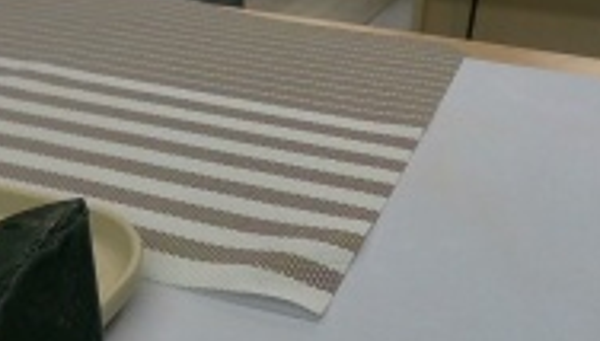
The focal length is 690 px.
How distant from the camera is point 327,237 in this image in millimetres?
253

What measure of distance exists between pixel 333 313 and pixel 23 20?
1.159 feet

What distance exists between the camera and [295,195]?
27.9 centimetres

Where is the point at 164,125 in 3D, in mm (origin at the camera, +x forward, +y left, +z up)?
(335, 64, 20)

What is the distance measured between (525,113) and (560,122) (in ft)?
0.060

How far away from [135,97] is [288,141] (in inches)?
3.67

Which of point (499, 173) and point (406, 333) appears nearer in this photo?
point (406, 333)

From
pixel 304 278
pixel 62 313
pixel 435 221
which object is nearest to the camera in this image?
pixel 62 313

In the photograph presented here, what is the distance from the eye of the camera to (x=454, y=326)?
8.34 inches

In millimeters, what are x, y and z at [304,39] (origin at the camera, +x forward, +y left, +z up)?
(460, -4, 83)

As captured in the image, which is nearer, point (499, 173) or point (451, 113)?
point (499, 173)

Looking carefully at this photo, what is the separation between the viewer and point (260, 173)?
0.968ft

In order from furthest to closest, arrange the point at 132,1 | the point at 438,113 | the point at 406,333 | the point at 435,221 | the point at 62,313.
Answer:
the point at 132,1 → the point at 438,113 → the point at 435,221 → the point at 406,333 → the point at 62,313

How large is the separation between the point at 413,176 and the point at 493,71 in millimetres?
149

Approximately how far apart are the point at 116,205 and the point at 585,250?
17.8 cm

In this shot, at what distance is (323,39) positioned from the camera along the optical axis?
1.512 ft

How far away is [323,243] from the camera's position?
25.0 centimetres

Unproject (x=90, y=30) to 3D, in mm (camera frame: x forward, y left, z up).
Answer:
(463, 134, 89)

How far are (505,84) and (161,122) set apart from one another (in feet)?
0.632

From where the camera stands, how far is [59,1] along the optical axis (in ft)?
1.707

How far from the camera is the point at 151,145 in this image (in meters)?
0.317

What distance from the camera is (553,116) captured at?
357 millimetres

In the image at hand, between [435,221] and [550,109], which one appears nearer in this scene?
[435,221]
